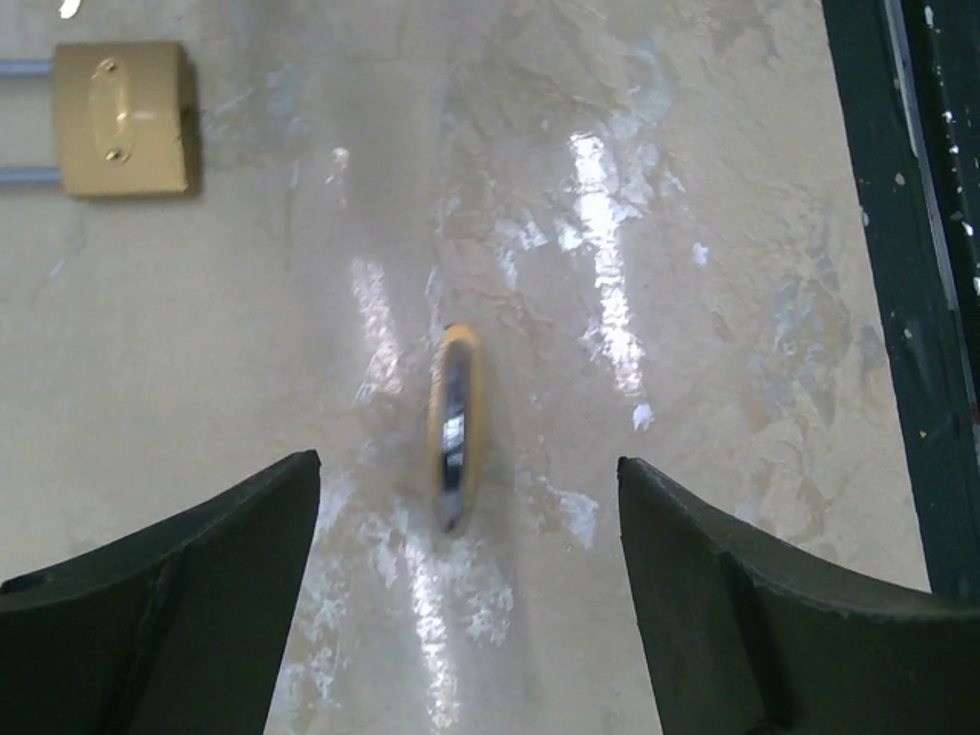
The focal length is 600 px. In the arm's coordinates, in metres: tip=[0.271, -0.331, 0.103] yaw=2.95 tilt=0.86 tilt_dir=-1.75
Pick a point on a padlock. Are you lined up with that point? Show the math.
Padlock: at (124, 98)
Going straight down, the gripper lands at: (480, 437)
Gap right in the picture ≈ -0.130 m
Gap up in the picture ≈ 0.126 m
Picture right, in the arm's axes = (cos(yaw), sin(yaw)) = (cos(2.95), sin(2.95)) = (-0.982, 0.190)
Picture up, in the arm's axes = (-sin(yaw), cos(yaw)) = (-0.190, -0.982)
Move = gap right · picture right + gap up · picture up = -0.130 · (-0.982, 0.190) + 0.126 · (-0.190, -0.982) = (0.104, -0.148) m
New position = tip + move = (0.271, -0.331) + (0.104, -0.148) = (0.375, -0.479) m
Distance to move = √(0.104² + (-0.148)²) = 0.181 m
Lined up (within 0.02 m)? 0.181 ≥ 0.02, so no
